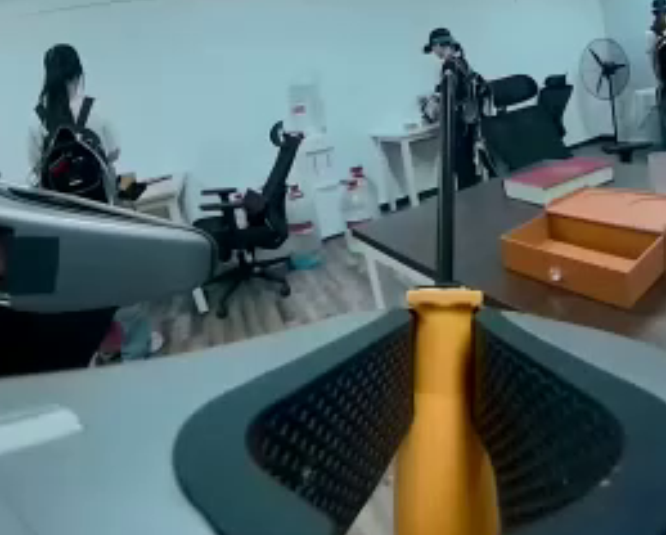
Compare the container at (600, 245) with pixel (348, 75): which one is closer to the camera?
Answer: container at (600, 245)
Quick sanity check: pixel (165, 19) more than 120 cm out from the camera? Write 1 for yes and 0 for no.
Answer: 1
